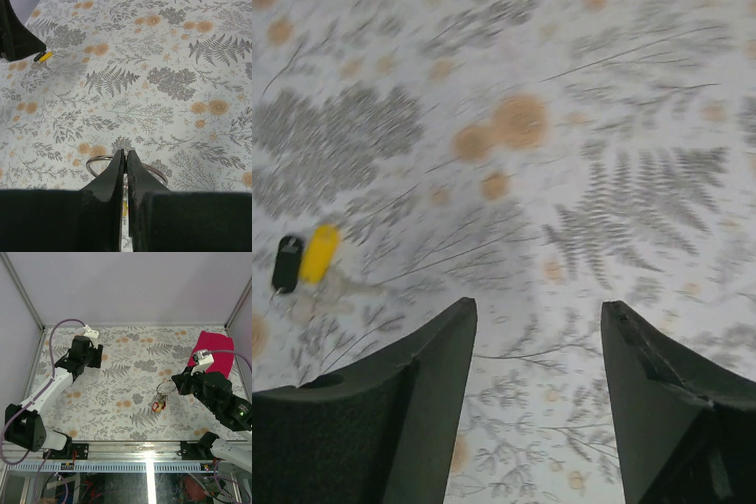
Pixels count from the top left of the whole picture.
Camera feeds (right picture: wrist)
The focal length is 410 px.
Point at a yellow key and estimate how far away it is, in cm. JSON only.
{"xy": [318, 252], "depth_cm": 32.0}
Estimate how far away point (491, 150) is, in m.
0.33
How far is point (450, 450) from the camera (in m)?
0.11
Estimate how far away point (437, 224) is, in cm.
32.3
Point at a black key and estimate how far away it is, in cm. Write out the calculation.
Pixel: (287, 263)
Endpoints: (282, 293), (293, 235)
Size in the image = √((293 − 282)² + (293 − 235)²) = 59 px
Physical size ≈ 4.6 cm
Distance = focal length × physical size / size in the image = 410 × 4.6 / 59 = 32.0 cm
